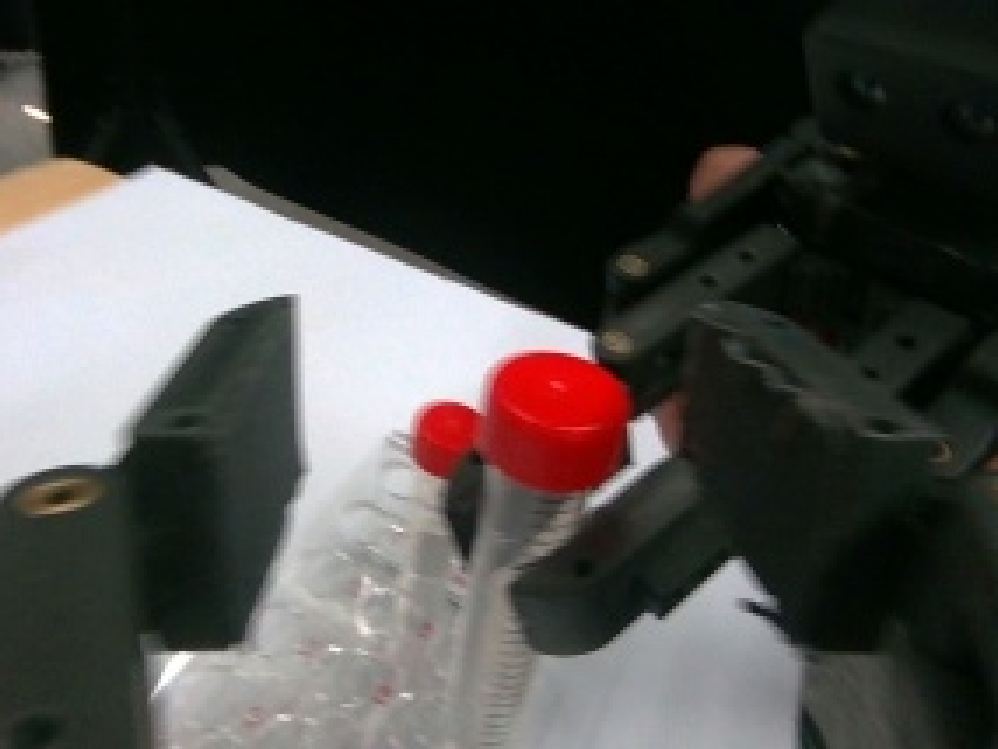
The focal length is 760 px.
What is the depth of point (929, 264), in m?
0.14
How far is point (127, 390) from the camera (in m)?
0.38
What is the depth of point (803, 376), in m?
0.08
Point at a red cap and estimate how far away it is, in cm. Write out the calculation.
Location: (562, 404)
Edges: (488, 412), (626, 435)
Apparent size = sqrt((626 - 488)^2 + (435 - 412)^2) = 140 px
Real size ≈ 2.0 cm
Distance = focal length * real size / apparent size = 760 * 2.0 / 140 = 10.9 cm
